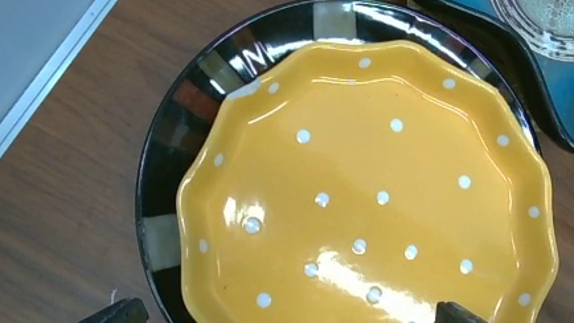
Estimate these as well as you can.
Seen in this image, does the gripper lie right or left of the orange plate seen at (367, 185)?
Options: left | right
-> left
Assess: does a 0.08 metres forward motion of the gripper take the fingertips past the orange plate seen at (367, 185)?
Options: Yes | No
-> No
